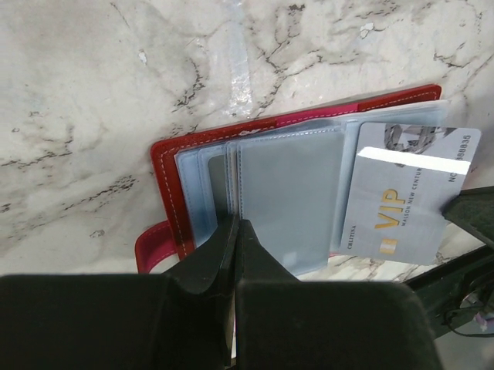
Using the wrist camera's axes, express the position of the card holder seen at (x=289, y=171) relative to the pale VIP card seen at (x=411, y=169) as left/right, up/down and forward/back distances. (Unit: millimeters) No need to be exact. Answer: 64 millimeters left, then 1 millimeter down, then 9 millimeters back
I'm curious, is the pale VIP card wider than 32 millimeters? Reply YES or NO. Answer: YES
